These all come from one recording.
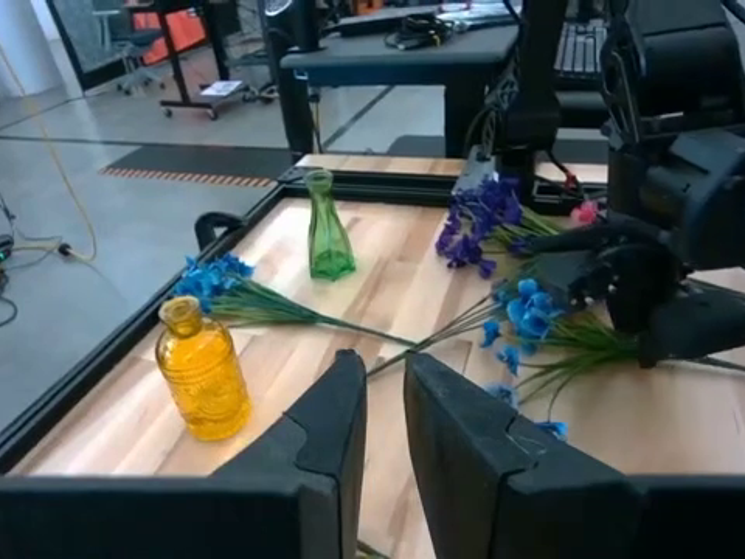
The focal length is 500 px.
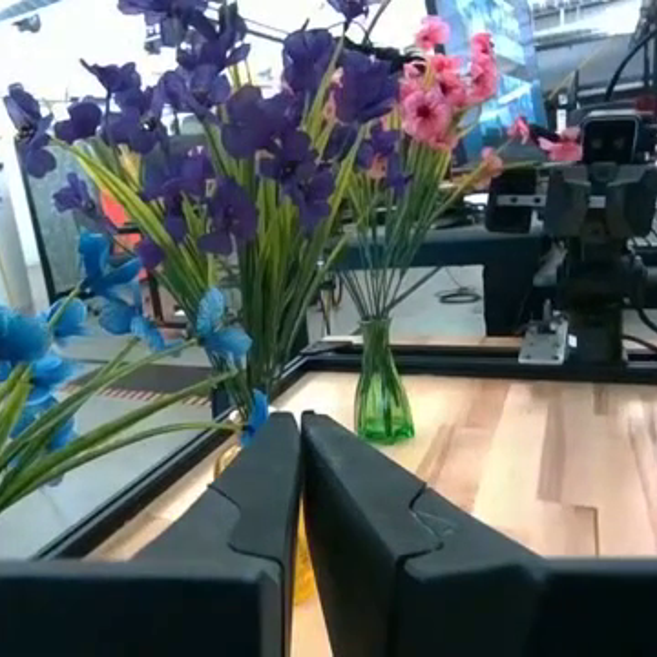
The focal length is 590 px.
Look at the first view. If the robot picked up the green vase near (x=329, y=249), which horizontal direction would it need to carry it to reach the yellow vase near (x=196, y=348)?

Left.

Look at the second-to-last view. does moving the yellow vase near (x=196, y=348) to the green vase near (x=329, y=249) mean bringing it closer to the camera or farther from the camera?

Farther.

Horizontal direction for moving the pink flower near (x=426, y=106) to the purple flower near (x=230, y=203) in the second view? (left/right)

Left.

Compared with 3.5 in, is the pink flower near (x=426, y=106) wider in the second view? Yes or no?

No.

